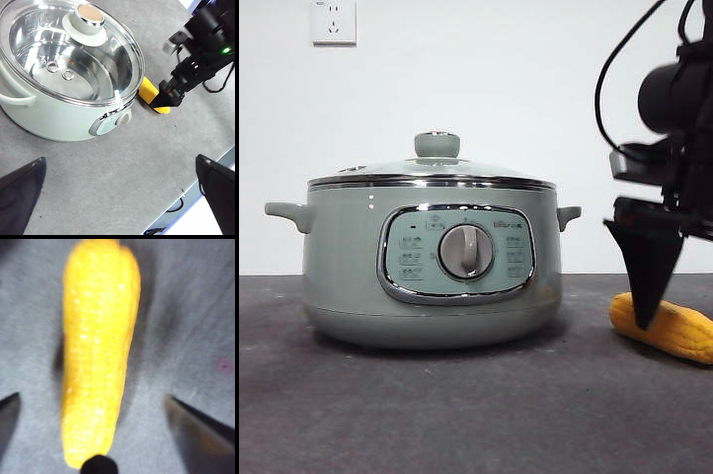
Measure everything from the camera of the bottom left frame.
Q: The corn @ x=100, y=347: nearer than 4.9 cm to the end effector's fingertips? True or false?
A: true
